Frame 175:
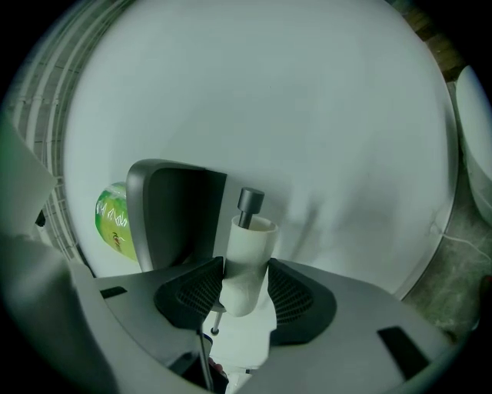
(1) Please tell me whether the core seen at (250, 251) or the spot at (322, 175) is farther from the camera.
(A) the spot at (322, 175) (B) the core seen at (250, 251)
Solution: A
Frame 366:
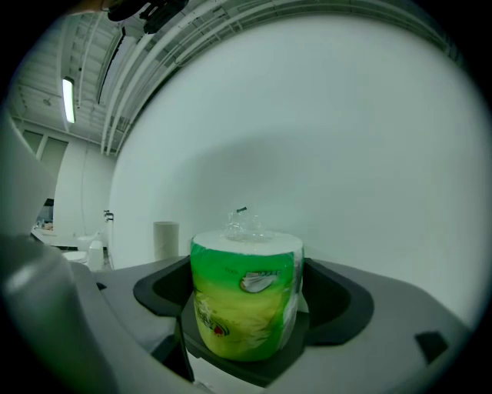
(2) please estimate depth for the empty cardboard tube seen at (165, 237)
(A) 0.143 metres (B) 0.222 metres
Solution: A
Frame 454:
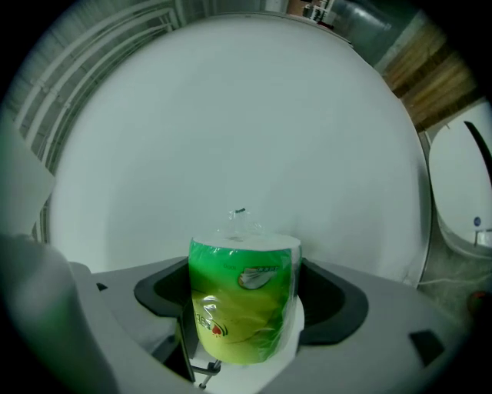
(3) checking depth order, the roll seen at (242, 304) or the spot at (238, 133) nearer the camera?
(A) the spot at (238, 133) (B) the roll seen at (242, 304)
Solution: B
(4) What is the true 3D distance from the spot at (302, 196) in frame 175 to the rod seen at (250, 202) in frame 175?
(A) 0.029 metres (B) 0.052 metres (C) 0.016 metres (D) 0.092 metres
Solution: D
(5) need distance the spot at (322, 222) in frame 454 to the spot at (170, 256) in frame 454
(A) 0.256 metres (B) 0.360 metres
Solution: A
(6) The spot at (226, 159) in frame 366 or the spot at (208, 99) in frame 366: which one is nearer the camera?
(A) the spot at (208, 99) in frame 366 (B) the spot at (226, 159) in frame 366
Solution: B
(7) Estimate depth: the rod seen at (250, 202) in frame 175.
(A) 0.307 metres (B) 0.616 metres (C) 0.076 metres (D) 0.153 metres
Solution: C
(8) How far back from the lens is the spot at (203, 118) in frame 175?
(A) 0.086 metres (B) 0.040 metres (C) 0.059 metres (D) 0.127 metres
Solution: D
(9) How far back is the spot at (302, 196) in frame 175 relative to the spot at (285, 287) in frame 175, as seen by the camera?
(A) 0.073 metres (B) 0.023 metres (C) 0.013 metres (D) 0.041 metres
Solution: A
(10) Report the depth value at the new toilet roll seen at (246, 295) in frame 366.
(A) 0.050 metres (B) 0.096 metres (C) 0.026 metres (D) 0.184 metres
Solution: A
